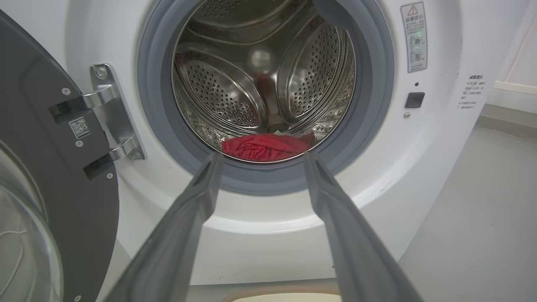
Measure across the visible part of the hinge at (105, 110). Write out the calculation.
Real size: about 12.0 cm
Edge pixels: (90, 68), (123, 156)
Size in the image = sqrt((123 - 90)^2 + (156 - 68)^2) = 94 px
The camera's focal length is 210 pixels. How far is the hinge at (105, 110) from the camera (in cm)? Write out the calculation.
Depth = focal length * real size / size in the image = 210 * 12.0 / 94 = 26.8 cm
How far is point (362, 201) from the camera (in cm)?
37.0
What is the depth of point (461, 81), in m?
0.253
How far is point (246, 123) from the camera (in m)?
0.735
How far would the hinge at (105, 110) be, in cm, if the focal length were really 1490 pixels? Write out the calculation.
Depth = focal length * real size / size in the image = 1490 * 12.0 / 94 = 190.2 cm
